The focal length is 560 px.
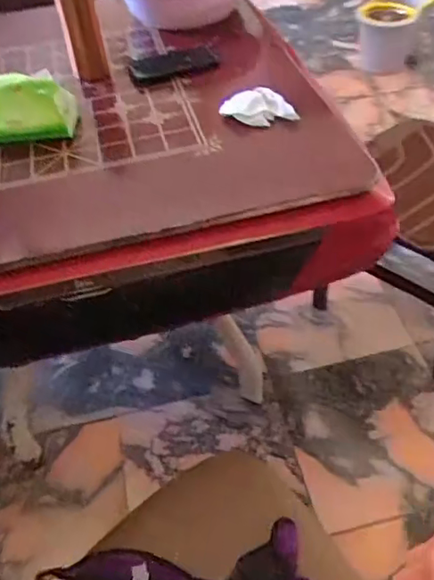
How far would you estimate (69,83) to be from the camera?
106.2 centimetres

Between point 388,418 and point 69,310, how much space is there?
960mm

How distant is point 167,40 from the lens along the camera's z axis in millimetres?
1142

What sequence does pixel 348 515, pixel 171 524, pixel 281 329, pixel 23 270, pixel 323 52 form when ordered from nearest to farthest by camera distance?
pixel 23 270 → pixel 171 524 → pixel 348 515 → pixel 281 329 → pixel 323 52

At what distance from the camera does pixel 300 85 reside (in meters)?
1.09

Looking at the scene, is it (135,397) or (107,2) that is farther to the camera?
(135,397)

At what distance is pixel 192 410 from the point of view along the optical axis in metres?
1.48

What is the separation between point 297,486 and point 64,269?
0.84 m

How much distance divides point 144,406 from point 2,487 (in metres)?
0.39

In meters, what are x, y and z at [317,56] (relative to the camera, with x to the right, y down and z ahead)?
(0.494, -1.142, 2.716)

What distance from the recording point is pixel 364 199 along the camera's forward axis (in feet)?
2.68

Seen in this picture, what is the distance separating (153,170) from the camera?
35.28 inches

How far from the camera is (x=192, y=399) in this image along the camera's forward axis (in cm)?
151.1

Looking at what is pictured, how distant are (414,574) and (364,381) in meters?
1.06

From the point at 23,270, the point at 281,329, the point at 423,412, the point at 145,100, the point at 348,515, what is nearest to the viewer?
the point at 23,270

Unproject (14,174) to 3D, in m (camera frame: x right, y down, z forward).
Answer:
(-0.321, -0.183, 0.890)

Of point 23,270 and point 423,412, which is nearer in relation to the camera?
point 23,270

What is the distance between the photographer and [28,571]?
1270 millimetres

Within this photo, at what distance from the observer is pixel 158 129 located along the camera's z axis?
3.000ft

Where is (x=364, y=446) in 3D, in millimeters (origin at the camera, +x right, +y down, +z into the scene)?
(364, 384, 1393)

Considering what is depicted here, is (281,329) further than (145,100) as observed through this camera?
Yes

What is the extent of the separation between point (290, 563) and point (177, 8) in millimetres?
1092

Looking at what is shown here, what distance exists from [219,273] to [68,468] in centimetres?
82.8
